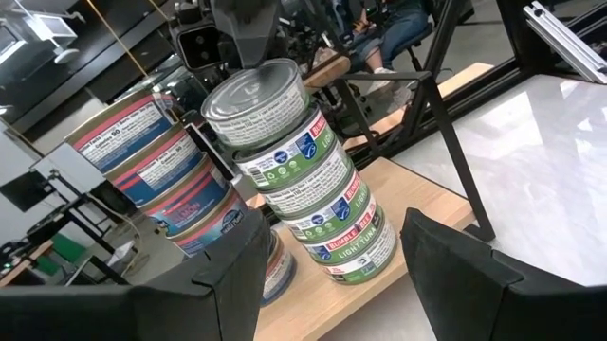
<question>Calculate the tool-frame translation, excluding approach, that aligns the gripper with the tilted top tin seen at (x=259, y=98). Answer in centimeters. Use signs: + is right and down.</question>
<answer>(-4.5, -3.1)</answer>
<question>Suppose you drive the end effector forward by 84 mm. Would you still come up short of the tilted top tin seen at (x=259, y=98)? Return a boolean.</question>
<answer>true</answer>
